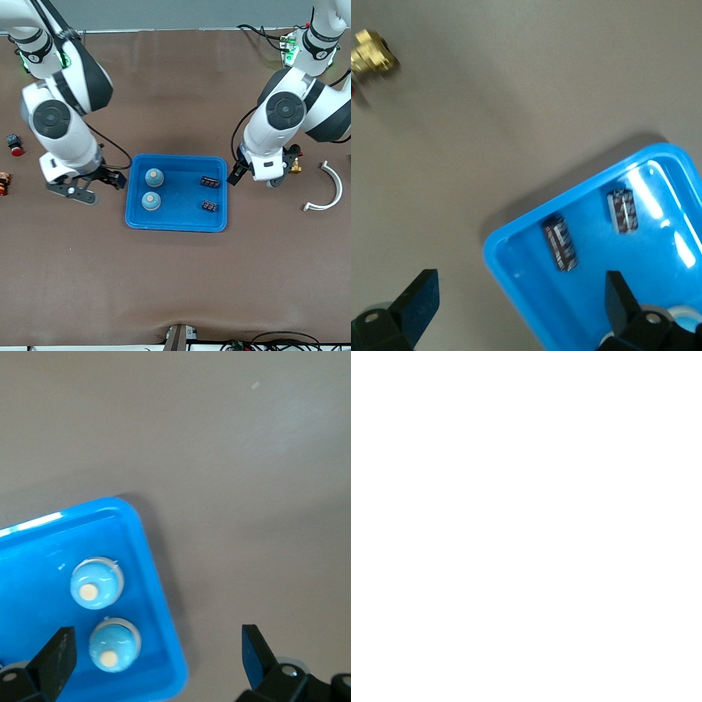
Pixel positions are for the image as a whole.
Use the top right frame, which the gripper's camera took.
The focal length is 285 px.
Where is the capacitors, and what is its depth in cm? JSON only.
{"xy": [560, 244], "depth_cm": 33.1}
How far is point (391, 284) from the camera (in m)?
0.395
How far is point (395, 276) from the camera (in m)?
0.391
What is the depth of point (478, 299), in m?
0.393
